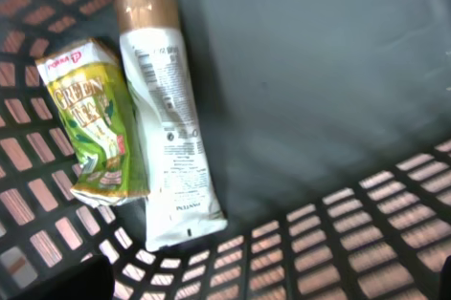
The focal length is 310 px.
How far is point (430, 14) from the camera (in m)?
0.266
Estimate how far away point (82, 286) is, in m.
0.081
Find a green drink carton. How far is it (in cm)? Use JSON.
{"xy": [93, 124], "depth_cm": 24.3}
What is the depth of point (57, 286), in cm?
7.3
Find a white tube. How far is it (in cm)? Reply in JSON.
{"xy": [170, 124], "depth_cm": 25.5}
